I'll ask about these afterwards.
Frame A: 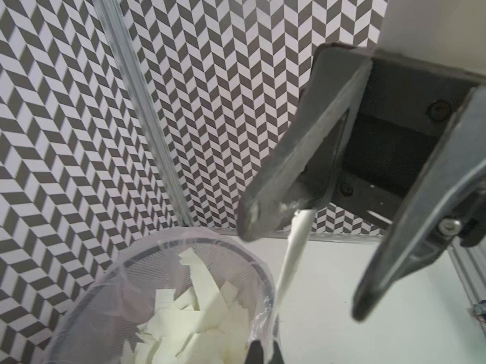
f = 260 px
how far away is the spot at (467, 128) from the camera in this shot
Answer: About 7.3 cm.
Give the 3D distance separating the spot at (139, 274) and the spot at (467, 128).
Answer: About 35.8 cm.
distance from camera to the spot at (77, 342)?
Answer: About 27.3 cm.
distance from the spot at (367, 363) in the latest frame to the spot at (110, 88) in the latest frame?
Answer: About 68.4 cm.
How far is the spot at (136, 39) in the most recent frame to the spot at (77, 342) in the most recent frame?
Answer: About 51.5 cm.
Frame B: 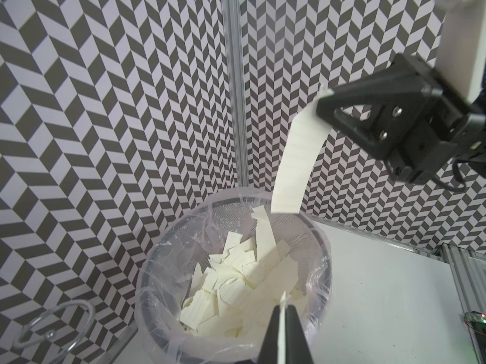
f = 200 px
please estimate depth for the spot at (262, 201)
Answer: About 34.9 cm.
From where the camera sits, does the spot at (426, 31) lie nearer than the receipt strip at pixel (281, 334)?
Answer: No.
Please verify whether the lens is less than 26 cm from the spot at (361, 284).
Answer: No.
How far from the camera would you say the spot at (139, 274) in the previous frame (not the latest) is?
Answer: About 33.8 cm.
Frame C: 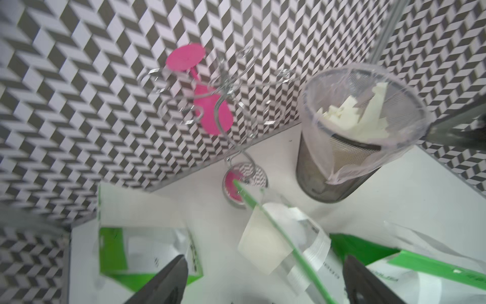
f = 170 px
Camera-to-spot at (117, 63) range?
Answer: About 33.6 cm.
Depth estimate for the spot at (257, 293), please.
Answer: About 39.9 cm.
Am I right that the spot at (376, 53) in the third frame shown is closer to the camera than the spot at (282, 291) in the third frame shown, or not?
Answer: No.
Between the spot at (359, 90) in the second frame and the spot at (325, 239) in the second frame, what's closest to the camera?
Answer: The spot at (359, 90) in the second frame.
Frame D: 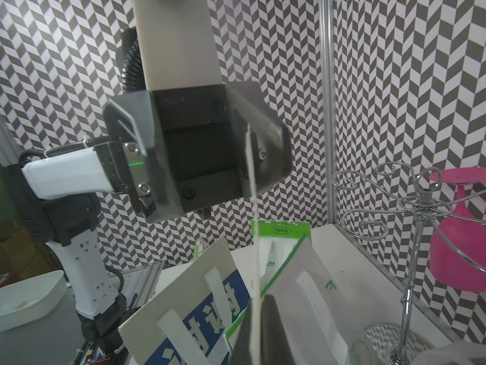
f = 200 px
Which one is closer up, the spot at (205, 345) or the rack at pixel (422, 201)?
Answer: The rack at pixel (422, 201).
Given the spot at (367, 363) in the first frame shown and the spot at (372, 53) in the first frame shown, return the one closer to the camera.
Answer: The spot at (372, 53) in the first frame shown.
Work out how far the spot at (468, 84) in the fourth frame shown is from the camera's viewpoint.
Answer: About 32.5 cm.
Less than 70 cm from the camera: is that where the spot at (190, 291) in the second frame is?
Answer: Yes.
